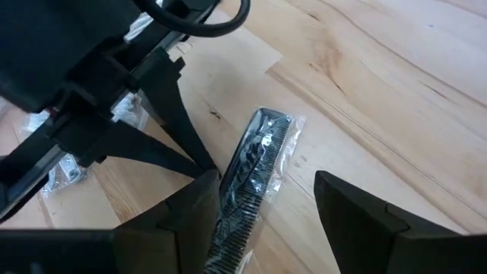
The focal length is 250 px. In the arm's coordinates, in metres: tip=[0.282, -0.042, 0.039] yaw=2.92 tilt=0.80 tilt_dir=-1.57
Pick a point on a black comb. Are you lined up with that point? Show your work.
Black comb: pixel (247, 175)
Going straight down, the gripper lands at: (278, 200)
Offset right in the picture ~ -0.020 m
Offset up in the picture ~ 0.017 m
Picture right, in the arm's axes = (cos(yaw), sin(yaw)) = (cos(2.92), sin(2.92)) = (-0.976, 0.220)
Picture up, in the arm's axes = (-sin(yaw), cos(yaw)) = (-0.220, -0.976)
Move = offset right * picture right + offset up * picture up = -0.020 * (-0.976, 0.220) + 0.017 * (-0.220, -0.976) = (0.016, -0.021) m
Goal = tip + move = (0.282, -0.042) + (0.016, -0.021) = (0.298, -0.063) m
Length of the move = sqrt(0.016**2 + (-0.021)**2) = 0.026 m
Lined up (within 0.02 m)? 0.026 >= 0.02, so no
